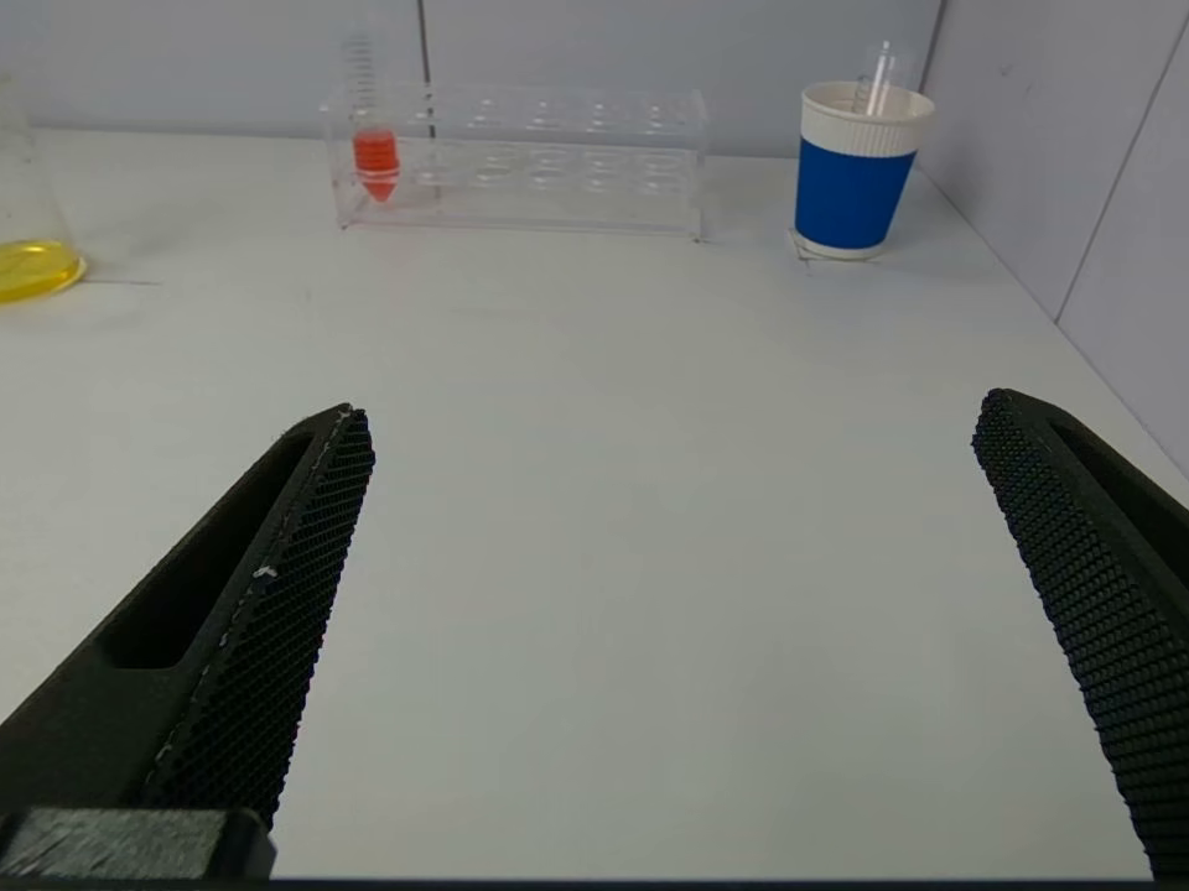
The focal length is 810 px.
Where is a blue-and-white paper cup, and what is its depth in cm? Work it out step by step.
Position in the image: (856, 146)
Edge pixels: (857, 258), (867, 115)
Apparent size = √((867 - 857)² + (258 - 115)²) = 143 px
Real size ≈ 8.6 cm
Distance = focal length × real size / apparent size = 810 × 8.6 / 143 = 48.7 cm
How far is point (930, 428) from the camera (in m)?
0.370
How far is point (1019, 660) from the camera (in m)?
0.268
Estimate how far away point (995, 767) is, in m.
0.236
